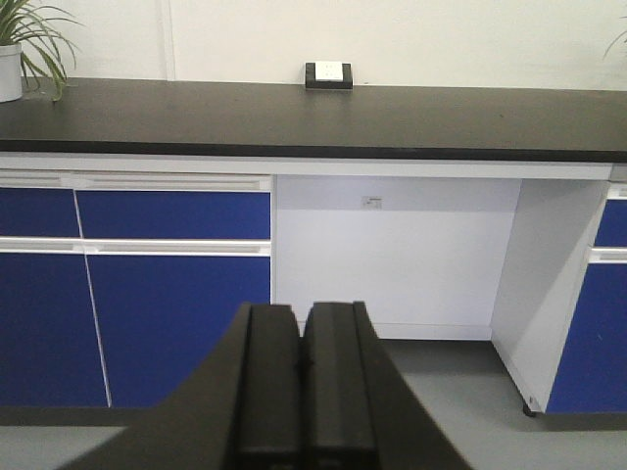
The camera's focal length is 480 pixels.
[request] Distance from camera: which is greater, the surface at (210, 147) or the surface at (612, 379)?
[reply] The surface at (612, 379).
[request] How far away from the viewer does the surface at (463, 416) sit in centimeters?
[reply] Around 130.4 cm.
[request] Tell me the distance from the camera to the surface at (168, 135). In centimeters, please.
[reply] Around 94.4 cm.
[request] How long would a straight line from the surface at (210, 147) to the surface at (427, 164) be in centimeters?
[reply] Around 41.8 cm.
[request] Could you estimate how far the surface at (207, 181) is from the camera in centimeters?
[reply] Around 97.0 cm.
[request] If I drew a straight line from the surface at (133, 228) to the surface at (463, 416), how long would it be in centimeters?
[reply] Around 98.3 cm.
